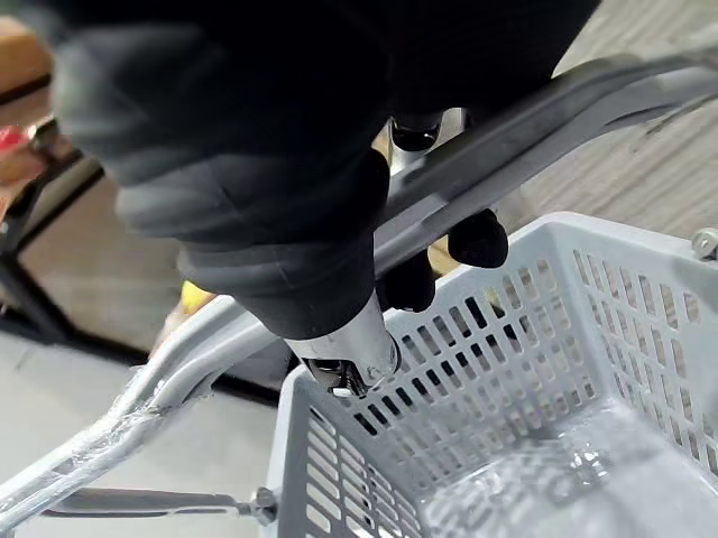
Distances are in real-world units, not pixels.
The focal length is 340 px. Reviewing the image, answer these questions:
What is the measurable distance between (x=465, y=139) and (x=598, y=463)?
362 mm

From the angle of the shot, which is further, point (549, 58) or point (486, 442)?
point (486, 442)

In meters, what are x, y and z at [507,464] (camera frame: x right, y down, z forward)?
(0.160, 0.187, 0.345)

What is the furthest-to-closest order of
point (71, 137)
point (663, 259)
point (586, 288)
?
1. point (586, 288)
2. point (663, 259)
3. point (71, 137)

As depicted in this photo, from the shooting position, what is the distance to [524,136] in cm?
7.7

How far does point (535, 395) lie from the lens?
0.340m

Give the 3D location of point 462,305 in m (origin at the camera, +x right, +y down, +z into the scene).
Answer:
(0.100, 0.022, 0.301)

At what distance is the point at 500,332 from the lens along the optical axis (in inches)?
12.32

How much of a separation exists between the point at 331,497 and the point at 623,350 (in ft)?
0.868

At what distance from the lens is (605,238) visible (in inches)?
9.43

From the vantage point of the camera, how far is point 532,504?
1.033 feet

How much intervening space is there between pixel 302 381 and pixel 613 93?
0.273m

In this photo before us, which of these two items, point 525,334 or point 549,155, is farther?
point 525,334

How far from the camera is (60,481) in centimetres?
11.4

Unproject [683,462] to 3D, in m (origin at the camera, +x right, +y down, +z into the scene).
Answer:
(0.274, 0.150, 0.272)

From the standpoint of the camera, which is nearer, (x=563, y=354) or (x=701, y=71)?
(x=701, y=71)

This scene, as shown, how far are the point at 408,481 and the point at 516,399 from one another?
13.7 cm

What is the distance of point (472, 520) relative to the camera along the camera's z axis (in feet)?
1.073

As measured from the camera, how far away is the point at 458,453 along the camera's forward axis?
0.351 m

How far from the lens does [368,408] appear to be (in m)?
0.321

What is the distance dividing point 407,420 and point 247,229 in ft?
1.066

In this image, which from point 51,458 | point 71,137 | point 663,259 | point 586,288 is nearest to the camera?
point 71,137

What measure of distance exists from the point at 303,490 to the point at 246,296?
0.223 metres
